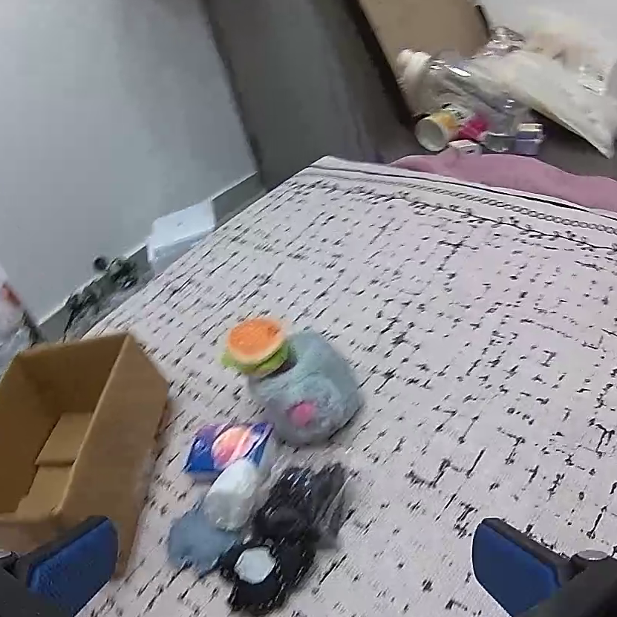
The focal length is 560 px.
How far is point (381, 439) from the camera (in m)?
0.427
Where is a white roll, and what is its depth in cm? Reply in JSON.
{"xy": [231, 496], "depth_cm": 38.1}
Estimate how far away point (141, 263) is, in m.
1.596
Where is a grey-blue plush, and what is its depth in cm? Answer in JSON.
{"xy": [311, 399], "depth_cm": 41.1}
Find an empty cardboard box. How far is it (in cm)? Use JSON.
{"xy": [55, 444], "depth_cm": 54.5}
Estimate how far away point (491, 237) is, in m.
0.577
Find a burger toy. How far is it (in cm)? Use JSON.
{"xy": [253, 345], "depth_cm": 43.5}
